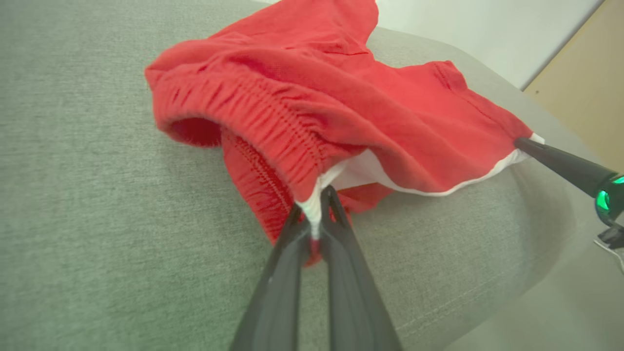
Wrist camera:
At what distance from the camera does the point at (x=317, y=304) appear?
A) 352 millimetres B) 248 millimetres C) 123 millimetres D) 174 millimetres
C) 123 millimetres
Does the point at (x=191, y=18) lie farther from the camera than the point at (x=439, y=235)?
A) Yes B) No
A) Yes
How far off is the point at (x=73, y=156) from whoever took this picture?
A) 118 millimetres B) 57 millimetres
A) 118 millimetres
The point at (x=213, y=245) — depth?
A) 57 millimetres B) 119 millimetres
B) 119 millimetres
